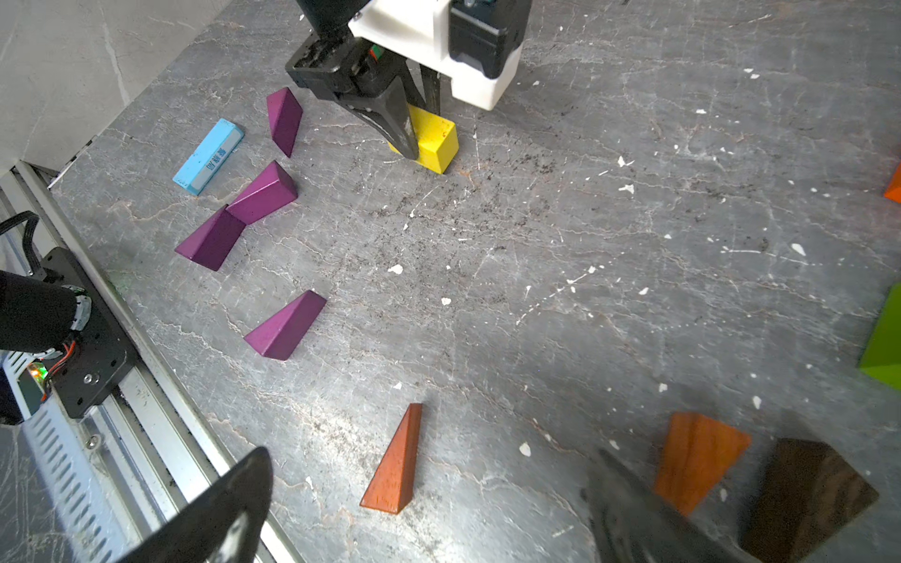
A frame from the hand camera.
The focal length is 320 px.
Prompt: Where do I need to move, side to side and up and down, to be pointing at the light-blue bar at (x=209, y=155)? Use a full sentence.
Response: Lining up the fingers on the light-blue bar at (x=209, y=155) means moving them 9.8 inches left and 1.9 inches up.

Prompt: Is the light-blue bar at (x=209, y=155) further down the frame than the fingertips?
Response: No.

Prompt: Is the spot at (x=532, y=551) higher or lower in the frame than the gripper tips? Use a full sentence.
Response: In the frame, the spot at (x=532, y=551) appears lower than the gripper tips.

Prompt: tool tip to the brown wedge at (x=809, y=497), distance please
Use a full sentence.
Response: The distance separating the brown wedge at (x=809, y=497) from the fingertips is 7.9 inches.

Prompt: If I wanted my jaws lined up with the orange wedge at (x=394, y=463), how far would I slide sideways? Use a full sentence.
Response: The lateral move that lines the hand up with the orange wedge at (x=394, y=463) is 1.0 inches left.

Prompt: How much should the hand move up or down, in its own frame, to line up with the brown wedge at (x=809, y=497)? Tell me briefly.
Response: The gripper should go 2.8 inches down.

